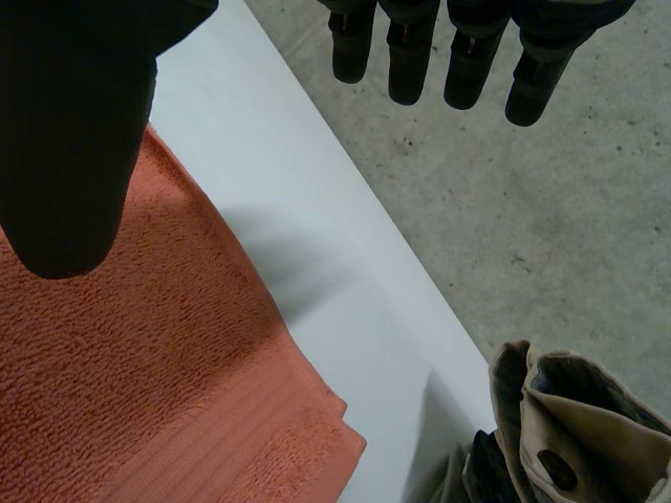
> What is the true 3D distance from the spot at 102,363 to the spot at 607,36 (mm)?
The distance is about 549 millimetres.
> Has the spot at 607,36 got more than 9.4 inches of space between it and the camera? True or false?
True
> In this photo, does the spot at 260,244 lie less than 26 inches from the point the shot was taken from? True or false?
True
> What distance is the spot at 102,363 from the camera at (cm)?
Close to 14.9 centimetres.
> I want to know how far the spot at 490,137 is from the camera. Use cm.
Depth: 50.3 centimetres.
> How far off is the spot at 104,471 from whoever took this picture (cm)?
It's about 13.2 centimetres away.
